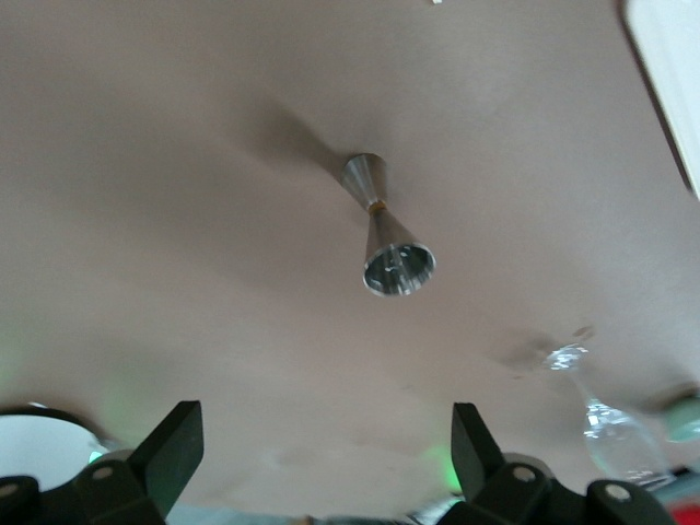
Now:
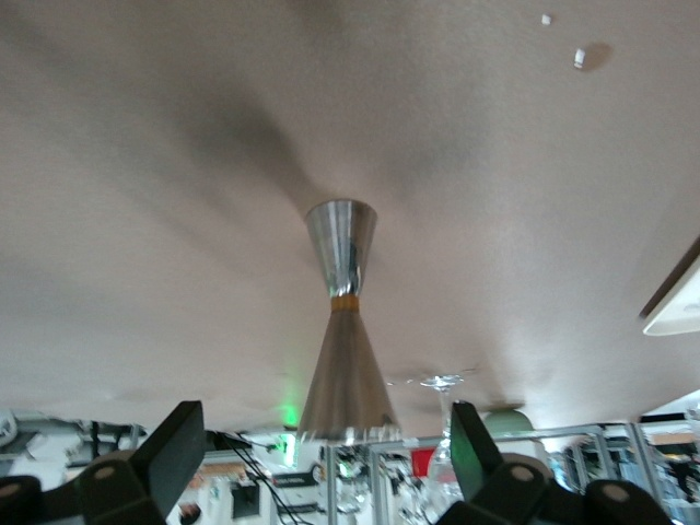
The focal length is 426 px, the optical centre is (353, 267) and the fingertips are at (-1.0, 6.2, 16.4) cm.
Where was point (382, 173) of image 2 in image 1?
[369, 124]
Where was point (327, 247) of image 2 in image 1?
[355, 186]
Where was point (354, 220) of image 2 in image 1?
[369, 165]
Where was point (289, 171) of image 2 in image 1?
[315, 146]
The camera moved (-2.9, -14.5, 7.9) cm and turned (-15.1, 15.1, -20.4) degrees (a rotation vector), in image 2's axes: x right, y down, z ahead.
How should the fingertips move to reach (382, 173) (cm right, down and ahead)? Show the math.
In image 1: (369, 124)
Lens distortion: small
Without the rotation = (369, 124) rotated by (15.1, -15.1, 20.4) degrees = (330, -20)
Parallax in y = -20 - 173 = -193 px
Pixels from centre = -20 - 267 = -287 px
Depth = (focal length × move down - pixels from centre × move ahead) / parallax = (426 × (-14.5) - (-287) × 7.9) / (-193) = (-6177 - (-2267.3)) / (-193) = -3909.7 / (-193) = 20.3 cm
Right of the camera = (x - centre x) × depth / focal length = (382 - 353) × 20.3 / 426 = 1.4 cm
Down from the camera = (y - centre y) × depth / focal length = (173 - 267) × 20.3 / 426 = -4.5 cm
Offset = (right, down, depth) - fingertips = (1.4, -4.5, 20.3) - (-1.0, 6.2, 16.4) = (2.4, -10.7, 3.9) cm
Would the fingertips close on that exact spot? no
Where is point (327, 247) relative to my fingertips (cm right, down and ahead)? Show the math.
In image 1: (355, 186)
Lens distortion: small
Without the rotation = (355, 186) rotated by (15.1, -15.1, 20.4) degrees = (291, 44)
Parallax in y = 44 - 247 = -203 px
Pixels from centre = 44 - 267 = -223 px
Depth = (focal length × move down - pixels from centre × move ahead) / parallax = (426 × (-14.5) - (-223) × 7.9) / (-203) = (-6177 - (-1761.7)) / (-203) = -4415.3 / (-203) = 21.8 cm
Right of the camera = (x - centre x) × depth / focal length = (327 - 353) × 21.8 / 426 = -1.3 cm
Down from the camera = (y - centre y) × depth / focal length = (247 - 267) × 21.8 / 426 = -1.0 cm
Offset = (right, down, depth) - fingertips = (-1.3, -1.0, 21.8) - (-1.0, 6.2, 16.4) = (-0.3, -7.2, 5.4) cm
Would the fingertips close on that exact spot? no
